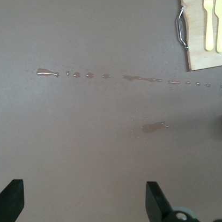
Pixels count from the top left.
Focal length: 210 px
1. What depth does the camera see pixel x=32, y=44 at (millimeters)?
567 millimeters
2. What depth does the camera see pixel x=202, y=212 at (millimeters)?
661 millimeters
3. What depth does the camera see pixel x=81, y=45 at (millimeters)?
578 millimeters
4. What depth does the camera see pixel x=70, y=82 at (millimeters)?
587 millimeters
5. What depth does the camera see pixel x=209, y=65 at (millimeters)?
598 millimeters
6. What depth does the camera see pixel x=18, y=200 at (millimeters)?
138 millimeters
